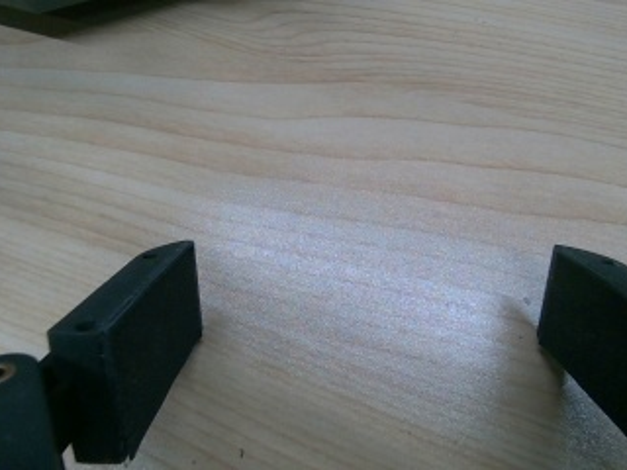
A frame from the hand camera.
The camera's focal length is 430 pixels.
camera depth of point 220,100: 19.1 centimeters.
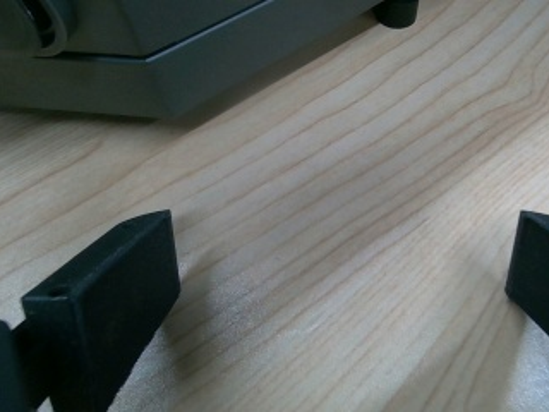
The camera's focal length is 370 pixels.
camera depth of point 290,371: 11.8 centimeters.
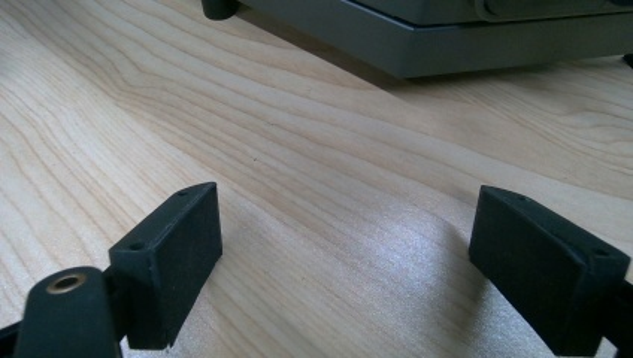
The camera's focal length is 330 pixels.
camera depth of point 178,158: 16.1 centimeters.
